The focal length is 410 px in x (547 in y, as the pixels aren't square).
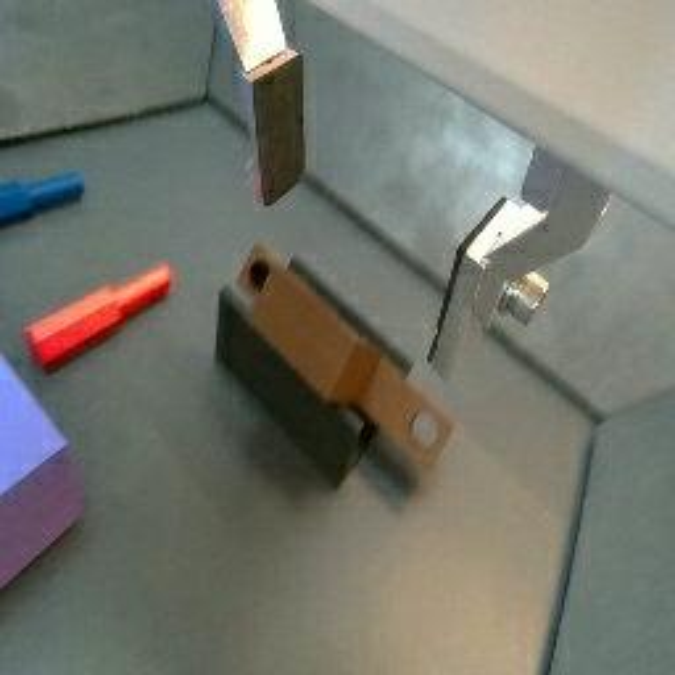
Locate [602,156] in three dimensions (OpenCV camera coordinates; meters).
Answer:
(0.040, -0.020, 0.061)

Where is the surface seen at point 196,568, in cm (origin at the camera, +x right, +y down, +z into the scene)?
(-7.3, 9.3, 22.5)

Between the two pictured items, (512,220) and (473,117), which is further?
(473,117)

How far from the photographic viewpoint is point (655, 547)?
26.8 cm

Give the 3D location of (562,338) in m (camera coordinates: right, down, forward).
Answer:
(0.231, -0.001, 0.406)

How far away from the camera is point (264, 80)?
0.138m

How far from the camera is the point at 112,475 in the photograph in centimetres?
24.0

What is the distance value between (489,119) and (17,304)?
18.26 inches

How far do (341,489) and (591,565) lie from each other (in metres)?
0.173

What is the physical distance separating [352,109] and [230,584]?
42.1 cm

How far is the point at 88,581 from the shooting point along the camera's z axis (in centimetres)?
20.7

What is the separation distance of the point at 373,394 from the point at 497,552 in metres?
0.117

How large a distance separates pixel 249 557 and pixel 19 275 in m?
0.237

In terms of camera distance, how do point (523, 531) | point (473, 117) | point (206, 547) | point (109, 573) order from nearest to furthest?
point (109, 573) < point (206, 547) < point (523, 531) < point (473, 117)

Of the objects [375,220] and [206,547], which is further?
[375,220]

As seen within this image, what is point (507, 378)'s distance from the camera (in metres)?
0.393

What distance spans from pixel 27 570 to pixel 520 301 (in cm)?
24.0

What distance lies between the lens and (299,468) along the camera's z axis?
27.8cm

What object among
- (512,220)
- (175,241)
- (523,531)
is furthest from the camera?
(175,241)

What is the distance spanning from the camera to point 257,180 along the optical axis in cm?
15.4

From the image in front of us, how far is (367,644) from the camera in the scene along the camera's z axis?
0.739ft

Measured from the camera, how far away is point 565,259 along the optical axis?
416mm
